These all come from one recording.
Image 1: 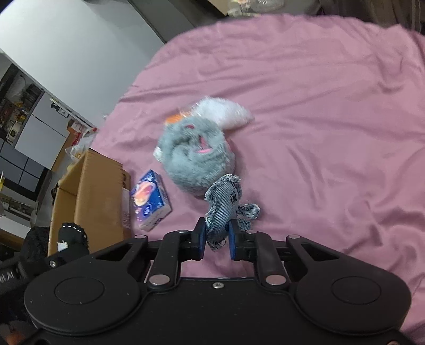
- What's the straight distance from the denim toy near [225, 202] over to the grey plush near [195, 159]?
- 2.6 inches.
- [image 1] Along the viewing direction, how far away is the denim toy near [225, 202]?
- 5.5 inches.
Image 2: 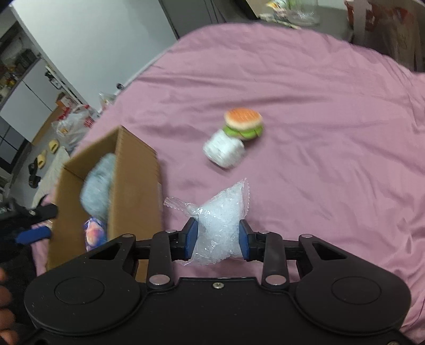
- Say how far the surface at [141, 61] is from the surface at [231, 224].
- 61.6 inches.
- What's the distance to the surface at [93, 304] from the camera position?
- 1.5 inches.
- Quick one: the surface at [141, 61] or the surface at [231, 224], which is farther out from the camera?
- The surface at [141, 61].
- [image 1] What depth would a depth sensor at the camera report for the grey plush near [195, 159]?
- 7.5 inches.
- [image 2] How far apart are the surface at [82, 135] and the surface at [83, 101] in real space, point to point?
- 10.1 inches.
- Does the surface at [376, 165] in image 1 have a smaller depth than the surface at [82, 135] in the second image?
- Yes.
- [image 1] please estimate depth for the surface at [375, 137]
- 6.5 inches.
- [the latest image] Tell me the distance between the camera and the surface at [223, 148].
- 9.4 inches.
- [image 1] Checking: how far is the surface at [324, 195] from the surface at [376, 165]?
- 2.7 inches.
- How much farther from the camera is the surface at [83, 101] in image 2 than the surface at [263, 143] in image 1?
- 35.7 inches.
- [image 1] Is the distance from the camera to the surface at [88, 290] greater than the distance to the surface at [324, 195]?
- No.
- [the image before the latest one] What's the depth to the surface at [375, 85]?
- 7.1 inches.
